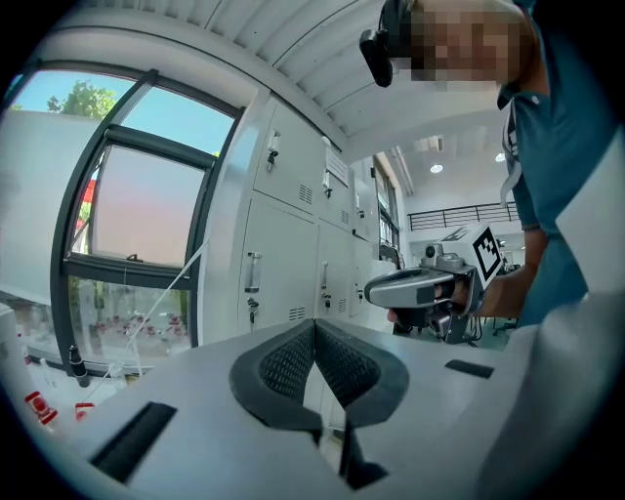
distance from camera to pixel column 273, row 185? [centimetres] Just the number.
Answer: 46.2
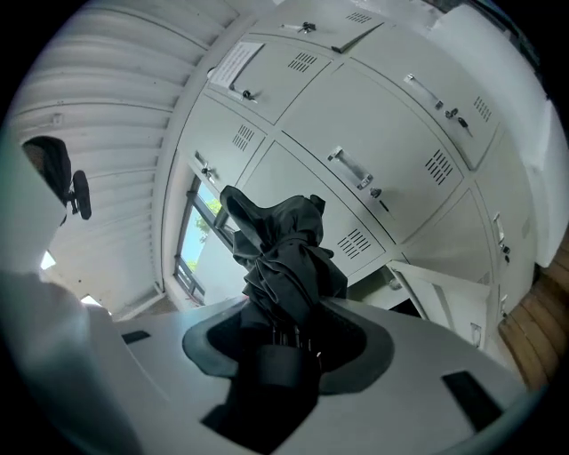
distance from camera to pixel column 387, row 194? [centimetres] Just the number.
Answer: 27.1
